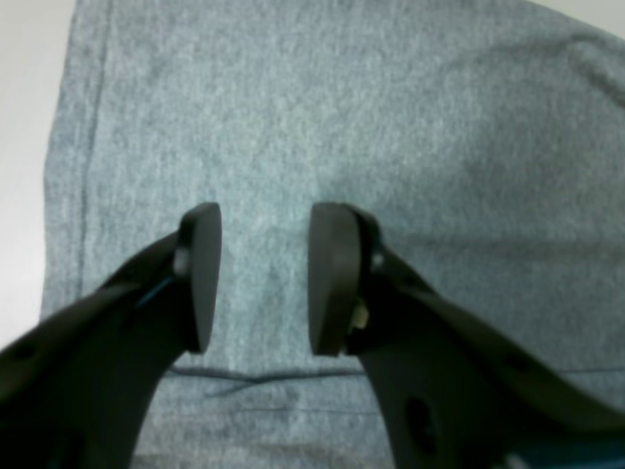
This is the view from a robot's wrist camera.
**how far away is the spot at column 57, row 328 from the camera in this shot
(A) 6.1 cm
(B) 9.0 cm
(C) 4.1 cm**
(A) 6.1 cm

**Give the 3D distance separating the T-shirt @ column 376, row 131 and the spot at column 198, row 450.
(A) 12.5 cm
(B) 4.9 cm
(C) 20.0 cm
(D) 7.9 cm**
(C) 20.0 cm

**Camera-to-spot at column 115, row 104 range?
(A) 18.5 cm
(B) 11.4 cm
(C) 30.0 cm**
(A) 18.5 cm

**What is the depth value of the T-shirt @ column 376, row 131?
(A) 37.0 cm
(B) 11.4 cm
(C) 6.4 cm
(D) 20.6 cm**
(D) 20.6 cm

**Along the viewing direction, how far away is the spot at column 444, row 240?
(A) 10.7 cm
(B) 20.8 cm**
(B) 20.8 cm

